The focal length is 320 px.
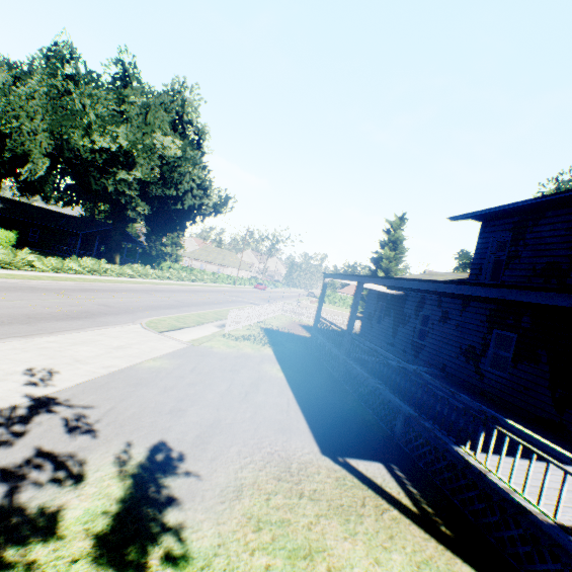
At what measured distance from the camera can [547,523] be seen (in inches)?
181

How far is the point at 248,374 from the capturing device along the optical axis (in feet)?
37.7

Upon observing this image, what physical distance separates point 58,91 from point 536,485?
4150 centimetres

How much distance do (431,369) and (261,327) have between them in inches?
427

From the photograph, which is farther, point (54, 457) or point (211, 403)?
point (211, 403)

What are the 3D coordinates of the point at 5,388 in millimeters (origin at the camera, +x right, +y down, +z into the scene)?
(-5888, 2151, 6811)

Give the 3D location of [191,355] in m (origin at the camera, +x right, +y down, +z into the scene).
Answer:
(-3.52, 2.62, 12.11)

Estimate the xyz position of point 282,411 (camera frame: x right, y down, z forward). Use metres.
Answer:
(-0.08, 3.47, 8.94)

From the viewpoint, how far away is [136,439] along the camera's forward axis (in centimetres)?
610

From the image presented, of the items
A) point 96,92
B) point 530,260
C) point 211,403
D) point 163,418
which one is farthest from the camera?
point 96,92

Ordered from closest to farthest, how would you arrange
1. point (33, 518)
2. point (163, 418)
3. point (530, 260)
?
point (33, 518), point (163, 418), point (530, 260)

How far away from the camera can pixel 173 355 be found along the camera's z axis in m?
11.6

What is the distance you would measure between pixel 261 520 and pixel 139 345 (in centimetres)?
859

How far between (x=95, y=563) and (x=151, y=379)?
573 centimetres

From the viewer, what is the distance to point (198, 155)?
32814 millimetres

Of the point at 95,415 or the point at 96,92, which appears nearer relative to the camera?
the point at 95,415

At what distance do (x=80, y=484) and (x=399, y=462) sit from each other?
254 inches

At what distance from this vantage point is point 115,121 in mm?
27603

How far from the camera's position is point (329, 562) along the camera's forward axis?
4354 millimetres

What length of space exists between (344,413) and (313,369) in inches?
175

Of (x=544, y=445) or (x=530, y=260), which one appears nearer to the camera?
(x=544, y=445)

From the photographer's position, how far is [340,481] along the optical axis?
6271mm

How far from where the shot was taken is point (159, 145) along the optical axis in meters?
32.2
